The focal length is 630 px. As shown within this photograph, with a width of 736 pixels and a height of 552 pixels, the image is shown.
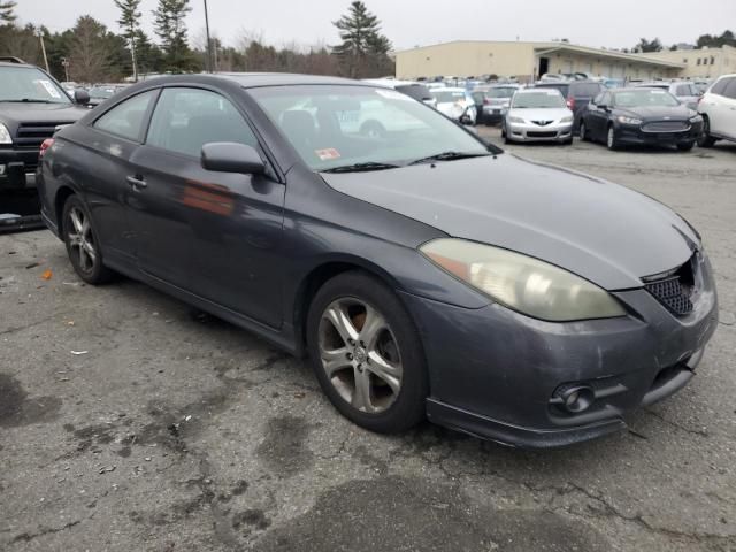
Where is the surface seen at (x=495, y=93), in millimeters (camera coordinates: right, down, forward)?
(4734, -6790, 23562)

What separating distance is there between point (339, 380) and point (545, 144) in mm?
15035

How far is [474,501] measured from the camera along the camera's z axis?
7.80 ft

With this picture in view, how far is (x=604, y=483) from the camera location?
8.13 ft

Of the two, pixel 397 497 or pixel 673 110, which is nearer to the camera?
pixel 397 497

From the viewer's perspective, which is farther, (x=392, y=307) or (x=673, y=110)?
(x=673, y=110)

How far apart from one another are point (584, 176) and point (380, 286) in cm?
158

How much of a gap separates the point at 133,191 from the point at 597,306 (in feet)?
9.32

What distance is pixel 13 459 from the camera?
2666mm

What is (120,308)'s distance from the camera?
442cm

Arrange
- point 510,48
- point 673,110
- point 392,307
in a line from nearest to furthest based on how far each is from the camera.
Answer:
1. point 392,307
2. point 673,110
3. point 510,48

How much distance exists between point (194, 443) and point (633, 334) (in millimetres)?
1862

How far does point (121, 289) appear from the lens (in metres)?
4.83

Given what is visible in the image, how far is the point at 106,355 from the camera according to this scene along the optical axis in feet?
12.1

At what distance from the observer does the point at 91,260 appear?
477 cm

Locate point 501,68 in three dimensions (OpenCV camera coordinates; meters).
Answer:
(16.43, -25.45, 77.56)

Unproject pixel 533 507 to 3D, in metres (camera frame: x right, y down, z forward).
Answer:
(0.61, 0.86, 2.35)

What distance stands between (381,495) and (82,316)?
2.78 meters

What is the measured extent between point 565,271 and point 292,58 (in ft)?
210

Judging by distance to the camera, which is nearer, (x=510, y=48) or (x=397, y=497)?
(x=397, y=497)

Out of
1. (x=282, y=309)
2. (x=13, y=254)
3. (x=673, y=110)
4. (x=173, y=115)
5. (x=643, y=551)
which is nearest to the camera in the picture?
(x=643, y=551)

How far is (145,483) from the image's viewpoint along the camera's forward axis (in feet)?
8.20

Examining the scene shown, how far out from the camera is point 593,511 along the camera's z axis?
7.60 feet
